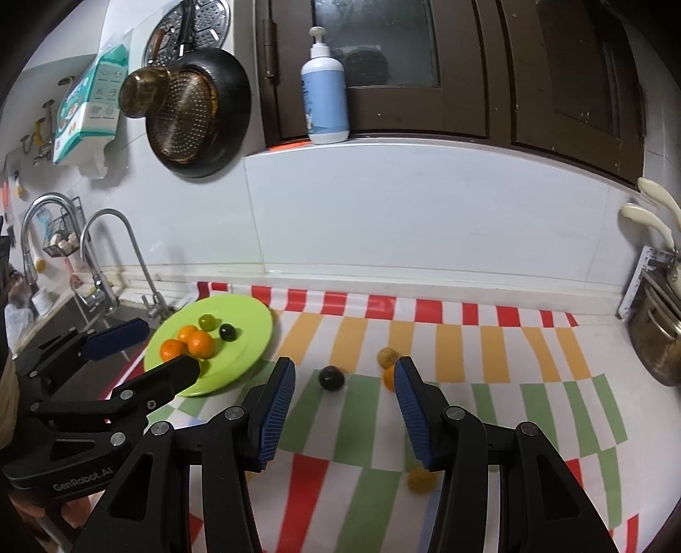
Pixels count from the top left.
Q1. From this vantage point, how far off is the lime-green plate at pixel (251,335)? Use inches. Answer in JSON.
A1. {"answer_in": 14.1}

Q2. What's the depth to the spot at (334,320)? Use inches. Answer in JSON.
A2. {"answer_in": 15.5}

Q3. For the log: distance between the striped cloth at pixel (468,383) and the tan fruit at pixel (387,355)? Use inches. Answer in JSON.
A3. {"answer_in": 4.2}

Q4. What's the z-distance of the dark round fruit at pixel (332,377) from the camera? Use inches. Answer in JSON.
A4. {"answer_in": 11.0}

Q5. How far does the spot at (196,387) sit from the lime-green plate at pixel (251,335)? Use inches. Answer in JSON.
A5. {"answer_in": 4.5}

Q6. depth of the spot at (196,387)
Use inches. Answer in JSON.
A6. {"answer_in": 10.8}

